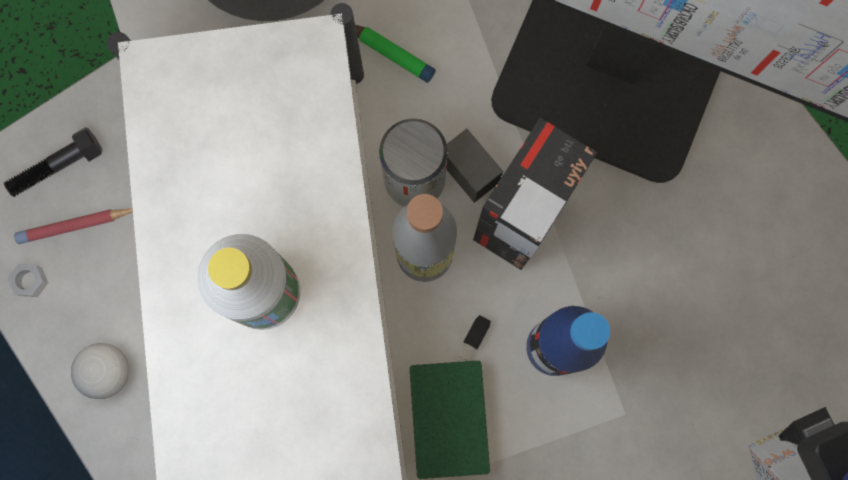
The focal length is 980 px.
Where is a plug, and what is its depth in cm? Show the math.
Location: (475, 337)
Edges: (463, 358), (485, 318)
Size in pixels = √((485 − 463)² + (358 − 318)²) = 46 px
Physical size ≈ 4.8 cm
Distance from the camera = focal length × physical size / size in pixels = 980 × 4.8 / 46 = 102.3 cm
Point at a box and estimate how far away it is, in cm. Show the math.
Location: (532, 193)
Edges: (503, 176), (559, 211)
Size in pixels = √((559 − 503)² + (211 − 176)²) = 66 px
Physical size ≈ 6.0 cm
Distance from the camera = focal length × physical size / size in pixels = 980 × 6.0 / 66 = 89.1 cm
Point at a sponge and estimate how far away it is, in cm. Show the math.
Location: (449, 419)
Edges: (413, 422), (485, 417)
Size in pixels = √((485 − 413)² + (422 − 417)²) = 72 px
Physical size ≈ 7.2 cm
Distance from the camera = focal length × physical size / size in pixels = 980 × 7.2 / 72 = 98.0 cm
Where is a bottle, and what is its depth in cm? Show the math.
Location: (248, 282)
Edges: (219, 313), (278, 253)
Size in pixels = √((278 − 219)² + (313 − 253)²) = 84 px
Physical size ≈ 6.4 cm
Distance from the camera = focal length × physical size / size in pixels = 980 × 6.4 / 84 = 74.7 cm
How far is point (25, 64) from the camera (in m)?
1.828
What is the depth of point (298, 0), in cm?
107.5
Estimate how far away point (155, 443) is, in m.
0.842
